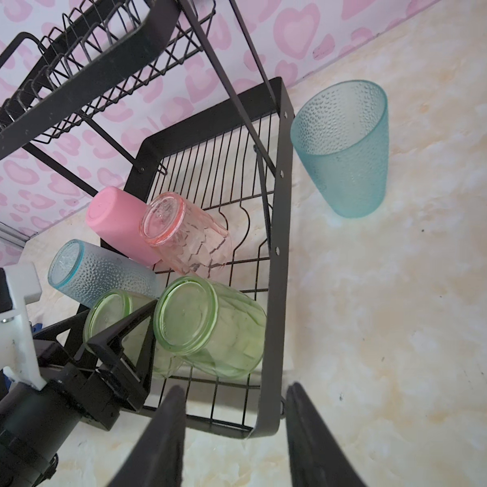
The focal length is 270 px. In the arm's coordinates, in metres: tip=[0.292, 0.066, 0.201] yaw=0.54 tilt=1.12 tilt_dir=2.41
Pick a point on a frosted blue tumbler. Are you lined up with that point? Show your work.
Frosted blue tumbler: pixel (341, 161)
Where the gripper would land, going straight down: (346, 418)
Gap right in the picture ≈ 0.055 m
Gap up in the picture ≈ 0.165 m
Picture right, in the arm's axes = (cos(yaw), sin(yaw)) = (cos(0.54), sin(0.54)) = (0.858, 0.514)
Picture up, in the arm's axes = (-sin(yaw), cos(yaw)) = (-0.514, 0.858)
Move = gap right × picture right + gap up × picture up = 0.055 × (0.858, 0.514) + 0.165 × (-0.514, 0.858) = (-0.038, 0.170) m
New position = tip + move = (0.292, 0.066) + (-0.038, 0.170) = (0.254, 0.236) m
Distance to move = √((-0.038)² + 0.170²) = 0.174 m
Lined up (within 0.02 m)? 0.174 ≥ 0.02, so no
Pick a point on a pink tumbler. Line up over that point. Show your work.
Pink tumbler: pixel (117, 210)
Where the gripper would land, going straight down: (346, 418)
Gap right in the picture ≈ -0.207 m
Gap up in the picture ≈ 0.215 m
Picture right, in the arm's axes = (cos(yaw), sin(yaw)) = (cos(0.54), sin(0.54)) = (0.858, 0.514)
Picture up, in the arm's axes = (-sin(yaw), cos(yaw)) = (-0.514, 0.858)
Move = gap right × picture right + gap up × picture up = -0.207 × (0.858, 0.514) + 0.215 × (-0.514, 0.858) = (-0.288, 0.078) m
New position = tip + move = (0.292, 0.066) + (-0.288, 0.078) = (0.004, 0.144) m
Distance to move = √((-0.288)² + 0.078²) = 0.298 m
Already lined up (within 0.02 m)? 0.298 ≥ 0.02, so no
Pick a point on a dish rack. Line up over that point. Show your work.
Dish rack: pixel (119, 44)
Where the gripper would land, going straight down: (346, 418)
Gap right in the picture ≈ -0.044 m
Gap up in the picture ≈ 0.181 m
Picture right, in the arm's axes = (cos(yaw), sin(yaw)) = (cos(0.54), sin(0.54)) = (0.858, 0.514)
Picture up, in the arm's axes = (-sin(yaw), cos(yaw)) = (-0.514, 0.858)
Move = gap right × picture right + gap up × picture up = -0.044 × (0.858, 0.514) + 0.181 × (-0.514, 0.858) = (-0.131, 0.133) m
New position = tip + move = (0.292, 0.066) + (-0.131, 0.133) = (0.161, 0.199) m
Distance to move = √((-0.131)² + 0.133²) = 0.187 m
Already lined up (within 0.02 m)? 0.187 ≥ 0.02, so no
